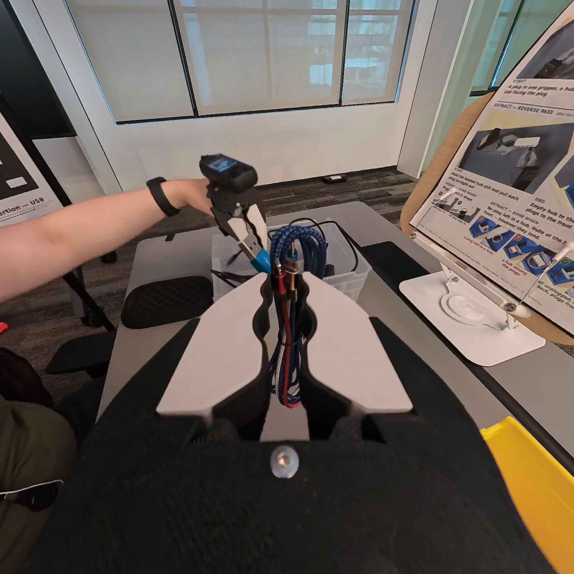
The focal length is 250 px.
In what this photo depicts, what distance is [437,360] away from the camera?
41.9 cm

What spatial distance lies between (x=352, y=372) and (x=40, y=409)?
615 millimetres

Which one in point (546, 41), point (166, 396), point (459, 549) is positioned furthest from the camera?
point (546, 41)

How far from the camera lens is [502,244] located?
34.3cm

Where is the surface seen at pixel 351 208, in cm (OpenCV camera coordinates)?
(22.5, -27.1, 86.1)

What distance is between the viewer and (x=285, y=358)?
16.2 centimetres

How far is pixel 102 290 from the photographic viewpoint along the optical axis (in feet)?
5.563

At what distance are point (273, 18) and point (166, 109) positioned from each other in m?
1.228

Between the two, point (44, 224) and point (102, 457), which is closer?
point (102, 457)

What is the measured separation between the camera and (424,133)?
2861 mm

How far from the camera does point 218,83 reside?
2329 millimetres

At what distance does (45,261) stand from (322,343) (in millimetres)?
511

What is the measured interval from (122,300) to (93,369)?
118.6 centimetres

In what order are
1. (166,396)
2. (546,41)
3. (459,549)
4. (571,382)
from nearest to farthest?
(459,549)
(166,396)
(546,41)
(571,382)

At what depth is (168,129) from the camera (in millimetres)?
2363

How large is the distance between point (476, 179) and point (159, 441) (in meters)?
0.497

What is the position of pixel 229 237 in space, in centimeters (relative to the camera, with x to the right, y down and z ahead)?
(-12.9, -11.2, 56.0)

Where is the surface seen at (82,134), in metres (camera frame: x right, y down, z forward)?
(-1.725, -1.288, 2.120)

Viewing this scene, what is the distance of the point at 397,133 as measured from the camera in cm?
309.1

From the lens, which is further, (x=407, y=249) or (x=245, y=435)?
(x=407, y=249)

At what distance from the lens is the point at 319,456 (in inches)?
1.99

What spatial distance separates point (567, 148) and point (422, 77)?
344.1cm
